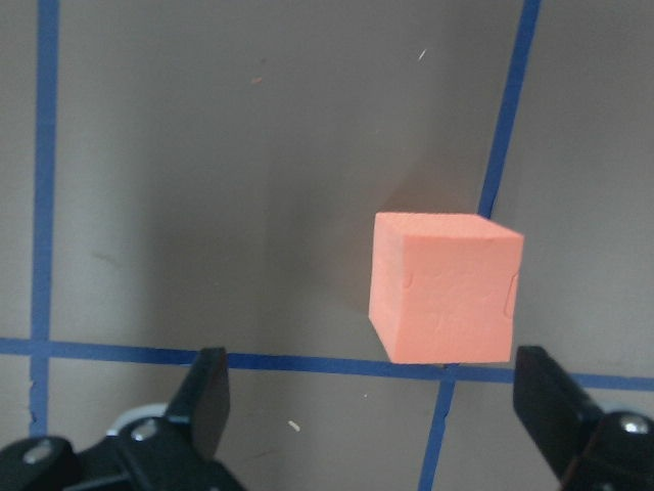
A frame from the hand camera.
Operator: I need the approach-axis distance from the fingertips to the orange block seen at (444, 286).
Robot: 7.2 cm
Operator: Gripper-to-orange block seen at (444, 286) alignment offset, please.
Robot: right by 3.9 cm and up by 0.4 cm
